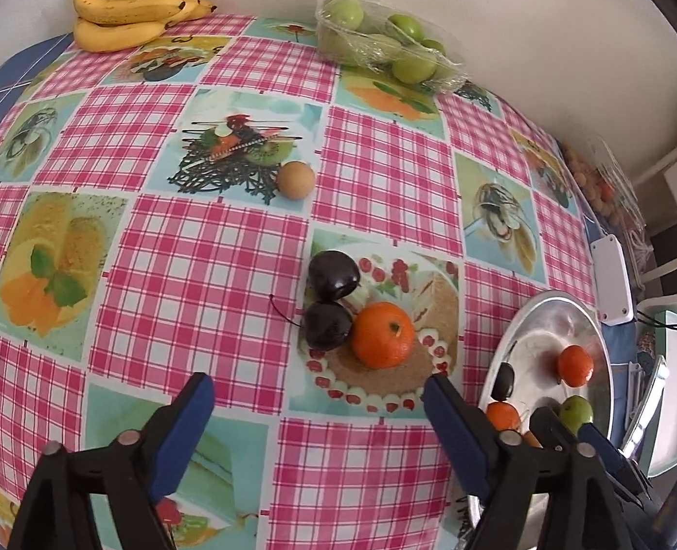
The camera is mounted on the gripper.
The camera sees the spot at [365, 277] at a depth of 19.6 cm.
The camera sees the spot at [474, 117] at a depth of 31.7 cm.
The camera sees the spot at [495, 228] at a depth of 25.2 cm.
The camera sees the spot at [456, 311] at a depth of 20.9 cm.
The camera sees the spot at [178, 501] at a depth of 11.6 cm.
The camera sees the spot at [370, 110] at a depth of 25.3 cm.
